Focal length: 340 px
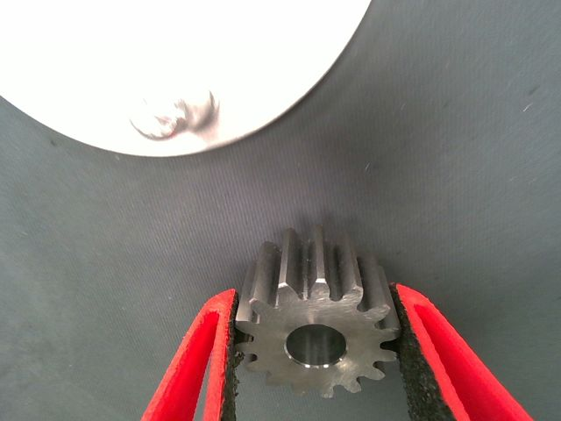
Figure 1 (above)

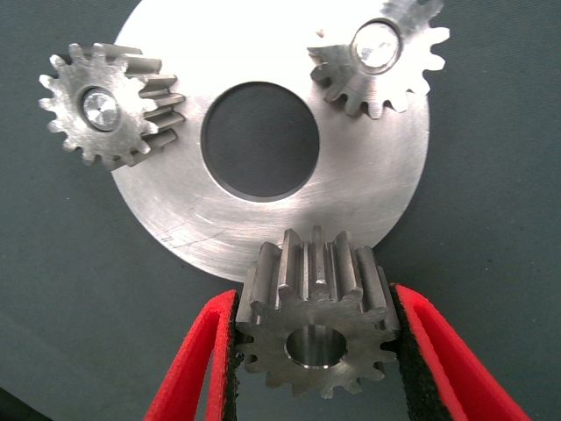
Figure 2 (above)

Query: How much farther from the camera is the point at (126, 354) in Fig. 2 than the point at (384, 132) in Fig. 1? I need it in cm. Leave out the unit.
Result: 9.7
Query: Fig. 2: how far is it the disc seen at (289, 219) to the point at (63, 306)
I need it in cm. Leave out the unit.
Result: 14.2
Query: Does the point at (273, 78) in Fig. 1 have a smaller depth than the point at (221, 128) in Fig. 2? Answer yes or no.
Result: Yes
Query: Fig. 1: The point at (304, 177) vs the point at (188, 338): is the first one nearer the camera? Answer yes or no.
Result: No
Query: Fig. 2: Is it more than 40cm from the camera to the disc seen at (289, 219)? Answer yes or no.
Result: No
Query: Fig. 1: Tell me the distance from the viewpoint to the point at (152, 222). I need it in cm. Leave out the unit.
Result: 12.1
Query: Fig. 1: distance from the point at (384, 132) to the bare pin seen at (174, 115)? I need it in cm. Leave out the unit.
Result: 6.1
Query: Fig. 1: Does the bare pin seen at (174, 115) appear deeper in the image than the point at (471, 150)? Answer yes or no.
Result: No
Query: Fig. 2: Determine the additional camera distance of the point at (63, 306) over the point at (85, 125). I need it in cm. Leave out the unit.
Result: 7.7
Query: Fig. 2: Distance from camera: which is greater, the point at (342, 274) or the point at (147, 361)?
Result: point at (147, 361)
